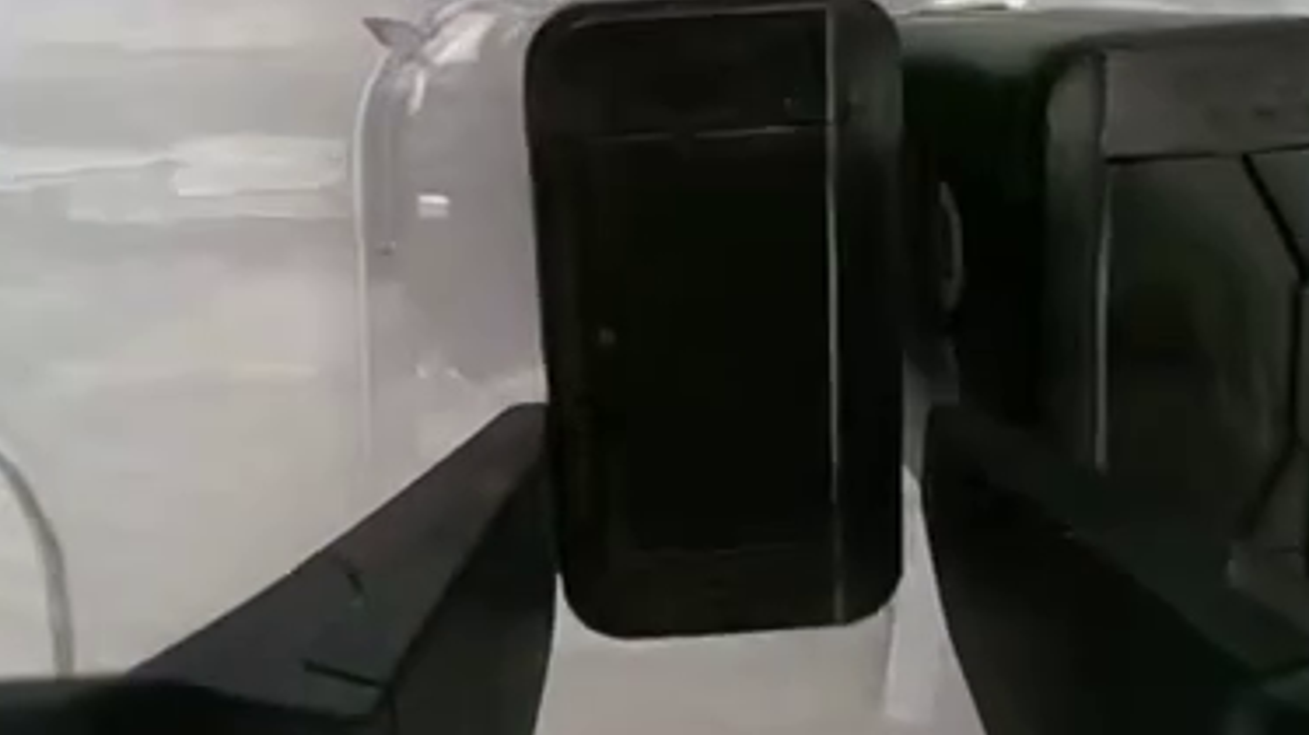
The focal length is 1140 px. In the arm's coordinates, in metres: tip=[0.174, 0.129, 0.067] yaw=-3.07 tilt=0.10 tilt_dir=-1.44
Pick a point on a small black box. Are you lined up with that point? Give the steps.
Small black box: pixel (712, 306)
Where the gripper would land: (748, 448)
Error right in the picture: about -0.004 m
Error up in the picture: about 0.016 m
Picture right, in the arm's axes = (cos(yaw), sin(yaw)) = (cos(-3.07), sin(-3.07)) = (-0.997, -0.072)
Picture up, in the arm's axes = (-sin(yaw), cos(yaw)) = (0.072, -0.997)
Move = error right * picture right + error up * picture up = -0.004 * (-0.997, -0.072) + 0.016 * (0.072, -0.997) = (0.005, -0.016) m
Goal = tip + move = (0.174, 0.129) + (0.005, -0.016) = (0.179, 0.113) m
Distance to move = sqrt(0.005^2 + (-0.016)^2) = 0.017 m
Lined up (within 0.02 m)? 0.017 < 0.02, so yes
